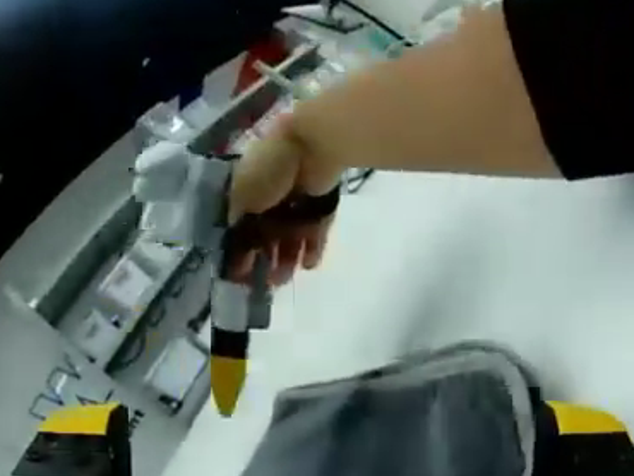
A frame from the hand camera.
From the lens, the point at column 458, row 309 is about 24.5 centimetres away.
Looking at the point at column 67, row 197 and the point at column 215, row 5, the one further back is the point at column 215, row 5.
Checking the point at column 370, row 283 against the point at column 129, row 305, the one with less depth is the point at column 370, row 283.
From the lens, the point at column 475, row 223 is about 30.0 centimetres away.
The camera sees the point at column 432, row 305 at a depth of 28.1 centimetres.
